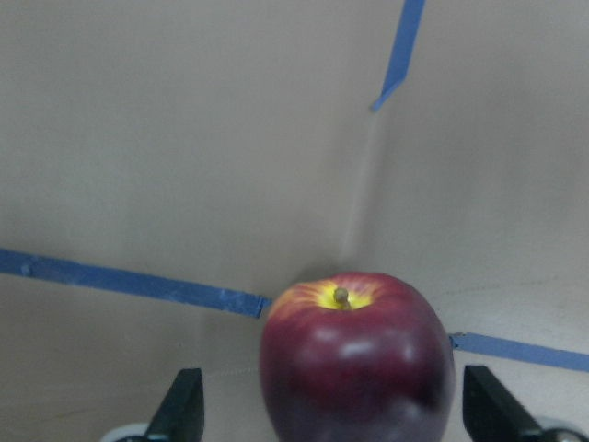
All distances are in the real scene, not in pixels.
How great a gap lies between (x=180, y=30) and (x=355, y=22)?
85 millimetres

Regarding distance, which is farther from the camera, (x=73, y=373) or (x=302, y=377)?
(x=73, y=373)

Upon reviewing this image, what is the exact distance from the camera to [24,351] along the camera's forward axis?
0.20 metres

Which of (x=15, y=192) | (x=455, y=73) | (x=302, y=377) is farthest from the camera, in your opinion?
(x=455, y=73)

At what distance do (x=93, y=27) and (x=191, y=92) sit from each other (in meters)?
0.05

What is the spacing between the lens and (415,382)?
169 mm

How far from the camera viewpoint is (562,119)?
23.7 cm

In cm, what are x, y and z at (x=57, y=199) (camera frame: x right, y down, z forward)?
(-11.1, -1.0, 19.6)

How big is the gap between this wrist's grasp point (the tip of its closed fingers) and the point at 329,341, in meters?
0.01

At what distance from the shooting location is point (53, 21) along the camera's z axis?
19.0 centimetres

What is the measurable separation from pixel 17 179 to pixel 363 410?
181mm

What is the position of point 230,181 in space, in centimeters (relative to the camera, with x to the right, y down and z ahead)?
(-3.3, -1.9, 20.8)

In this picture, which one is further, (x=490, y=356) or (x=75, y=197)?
(x=490, y=356)

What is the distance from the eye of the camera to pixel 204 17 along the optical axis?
0.659 ft

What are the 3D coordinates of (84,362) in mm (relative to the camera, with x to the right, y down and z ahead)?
(-103, 68, 204)

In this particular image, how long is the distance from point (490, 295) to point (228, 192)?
0.506 feet

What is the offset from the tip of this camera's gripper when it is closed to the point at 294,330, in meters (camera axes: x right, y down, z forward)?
(-0.013, -0.012, 0.018)

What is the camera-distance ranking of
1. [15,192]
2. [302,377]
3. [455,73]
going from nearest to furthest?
[302,377], [15,192], [455,73]

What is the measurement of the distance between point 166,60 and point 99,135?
47 millimetres

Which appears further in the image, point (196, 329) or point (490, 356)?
point (490, 356)

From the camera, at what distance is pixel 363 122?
21.7 cm

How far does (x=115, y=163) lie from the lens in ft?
0.65

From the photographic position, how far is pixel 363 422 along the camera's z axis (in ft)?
0.54

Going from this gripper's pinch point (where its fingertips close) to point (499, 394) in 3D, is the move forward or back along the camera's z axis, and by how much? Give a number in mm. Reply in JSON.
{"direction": "back", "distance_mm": 38}

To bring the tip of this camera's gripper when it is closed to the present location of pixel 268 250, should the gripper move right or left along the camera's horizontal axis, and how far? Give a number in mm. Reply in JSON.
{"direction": "left", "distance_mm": 27}

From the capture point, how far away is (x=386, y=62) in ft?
0.71

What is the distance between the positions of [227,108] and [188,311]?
101 mm
